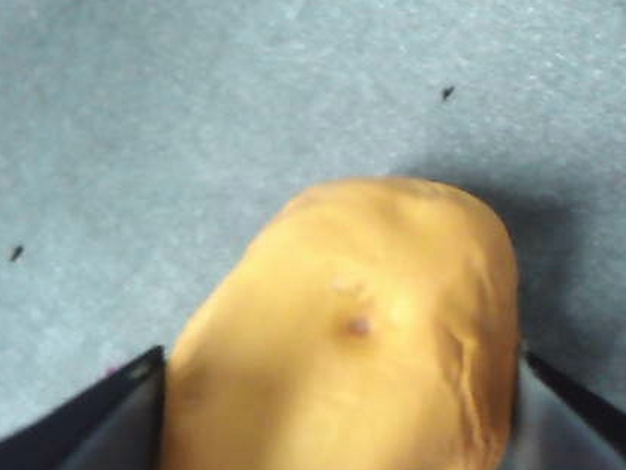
**Not the pixel distance, the real one: how far is the point at (120, 356) from the tan potato @ (349, 401)? Use inches.**
Approximately 3.6 inches.

**Can you measure the point at (242, 274) to the point at (195, 137)? Use inches.**
Roughly 2.9 inches in a straight line.

**Judge whether the tan potato @ (349, 401) lies more than 1.8 inches away from the camera.**
Yes

**Is the point at (242, 274) nearer to the camera than the point at (80, 464), or the other way round?**
That would be the point at (80, 464).

**Tell me the distance from the viewpoint to the point at (547, 305). Use inches.**
Looks like 5.9 inches.

**Let me know the depth of the point at (195, 137). Use inches.**
The depth is 7.0 inches.

**Is the point at (51, 449) or the point at (143, 281) the nearer one?**
I'd say the point at (51, 449).

